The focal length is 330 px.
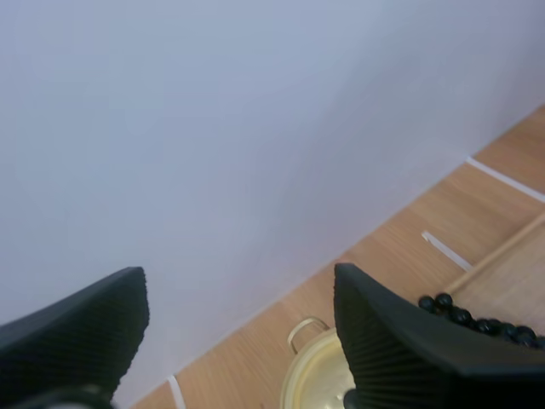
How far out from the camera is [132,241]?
333 millimetres

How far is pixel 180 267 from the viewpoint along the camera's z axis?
39.0cm

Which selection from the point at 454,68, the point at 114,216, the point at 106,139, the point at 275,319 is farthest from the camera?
the point at 275,319

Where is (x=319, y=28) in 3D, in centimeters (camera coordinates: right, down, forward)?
(3.8, -16.3, 30.7)

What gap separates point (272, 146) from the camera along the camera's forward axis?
0.358m

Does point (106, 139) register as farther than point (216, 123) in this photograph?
No

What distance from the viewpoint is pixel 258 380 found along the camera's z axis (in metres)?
0.465

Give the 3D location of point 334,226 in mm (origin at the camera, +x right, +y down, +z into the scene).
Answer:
(84, 34, 501)

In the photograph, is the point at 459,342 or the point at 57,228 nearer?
the point at 459,342

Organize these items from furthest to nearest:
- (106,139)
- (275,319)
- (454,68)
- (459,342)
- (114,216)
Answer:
1. (275,319)
2. (454,68)
3. (114,216)
4. (106,139)
5. (459,342)

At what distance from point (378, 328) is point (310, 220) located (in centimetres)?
38.5

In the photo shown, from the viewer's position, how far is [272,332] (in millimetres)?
502

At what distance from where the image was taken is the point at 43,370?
0.229 ft

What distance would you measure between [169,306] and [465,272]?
406 mm

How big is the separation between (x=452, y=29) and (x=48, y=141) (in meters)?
0.441

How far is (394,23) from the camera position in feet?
1.138

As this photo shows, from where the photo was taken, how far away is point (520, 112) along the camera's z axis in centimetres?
58.6

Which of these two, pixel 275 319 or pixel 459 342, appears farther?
pixel 275 319

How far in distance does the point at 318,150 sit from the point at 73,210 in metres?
0.262

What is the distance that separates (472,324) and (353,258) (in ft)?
0.630

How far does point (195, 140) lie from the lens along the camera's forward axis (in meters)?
0.307

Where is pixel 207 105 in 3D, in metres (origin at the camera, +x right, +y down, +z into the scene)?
(-0.063, -0.087, 0.293)

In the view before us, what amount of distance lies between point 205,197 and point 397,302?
287 mm
